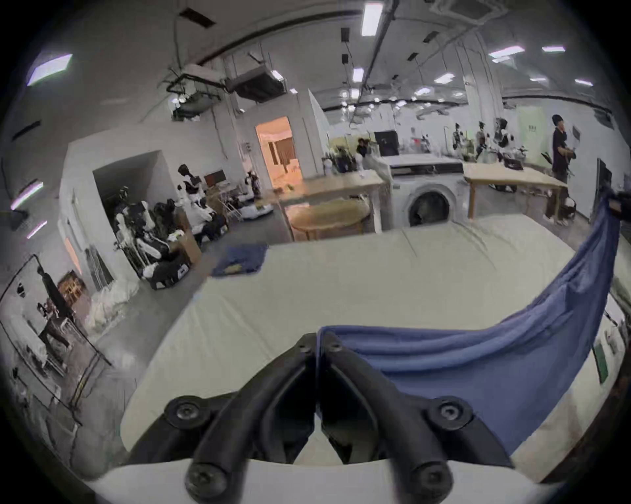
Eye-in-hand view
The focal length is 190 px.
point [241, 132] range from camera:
485 cm
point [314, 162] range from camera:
555 cm
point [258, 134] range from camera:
527 cm
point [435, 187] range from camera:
107 cm
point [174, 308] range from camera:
168 cm
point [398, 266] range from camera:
65 cm
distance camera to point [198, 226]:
304 cm
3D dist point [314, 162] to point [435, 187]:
517 cm
